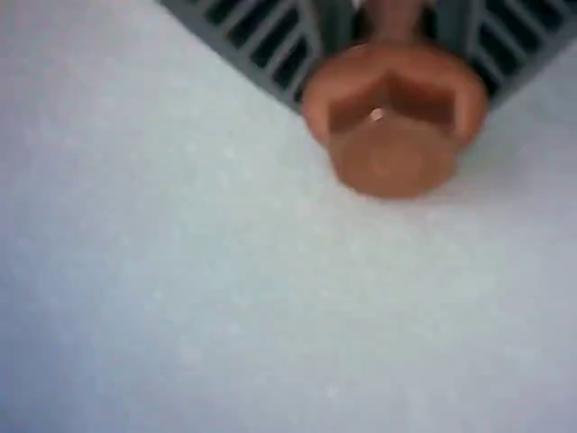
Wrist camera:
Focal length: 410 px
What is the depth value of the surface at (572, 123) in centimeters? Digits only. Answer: 10.7
